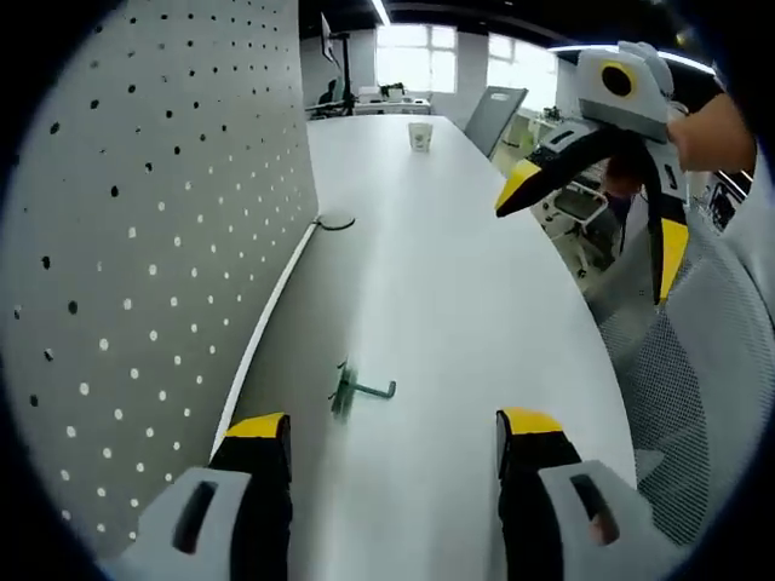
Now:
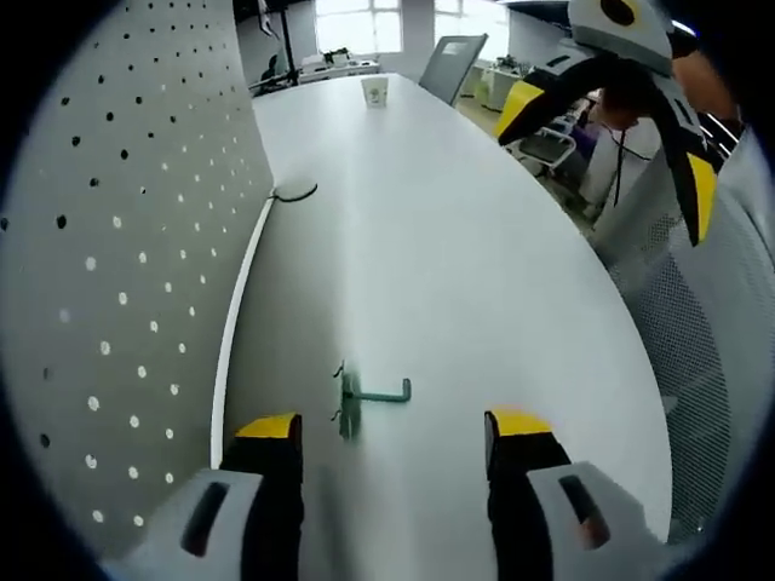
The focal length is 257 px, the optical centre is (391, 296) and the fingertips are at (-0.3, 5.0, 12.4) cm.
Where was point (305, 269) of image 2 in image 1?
[333, 288]
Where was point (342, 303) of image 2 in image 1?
[356, 317]
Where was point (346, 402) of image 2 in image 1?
[342, 388]
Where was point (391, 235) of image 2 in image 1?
[409, 271]
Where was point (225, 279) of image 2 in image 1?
[257, 295]
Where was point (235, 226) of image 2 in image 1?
[274, 241]
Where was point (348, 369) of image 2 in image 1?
[349, 366]
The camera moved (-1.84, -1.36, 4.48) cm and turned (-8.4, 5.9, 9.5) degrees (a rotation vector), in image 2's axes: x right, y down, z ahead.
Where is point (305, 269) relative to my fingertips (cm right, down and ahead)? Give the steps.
Same point in image 1: (333, 288)
Lens distortion: too large to triangulate
Estimated depth ≈ 20.7 cm
Right of the camera ≈ -7.2 cm
Down from the camera ≈ -2.3 cm
From the fingertips = (right, down, depth) - fingertips = (-7.2, -2.3, 20.7) - (-0.3, 5.0, 12.4) = (-6.9, -7.3, 8.3) cm
Would closing now pinch that exact spot? no
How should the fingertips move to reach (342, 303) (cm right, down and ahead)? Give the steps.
Same point in image 1: (356, 317)
Lens distortion: small
Corrected for the turn = (356, 317) rotated by (8.4, -5.9, -9.5) degrees = (330, 287)
Parallax in y = 287 - 303 = -16 px
Pixels from centre = 287 - 296 = -9 px
Depth = (focal length · move down - pixels from centre · move ahead) / parallax = (257 · (-1.36) - (-9) · 4.48) / (-16) = (-349.52 - (-40.32)) / (-16) = -309.2 / (-16) = 19.3 cm
Right of the camera = (x - centre x) · depth / focal length = (342 - 391) · 19.3 / 257 = -3.7 cm
Down from the camera = (y - centre y) · depth / focal length = (303 - 296) · 19.3 / 257 = 0.5 cm
From the fingertips = (right, down, depth) - fingertips = (-3.7, 0.5, 19.3) - (-0.3, 5.0, 12.4) = (-3.4, -4.5, 6.9) cm
Would closing now pinch that exact spot? no
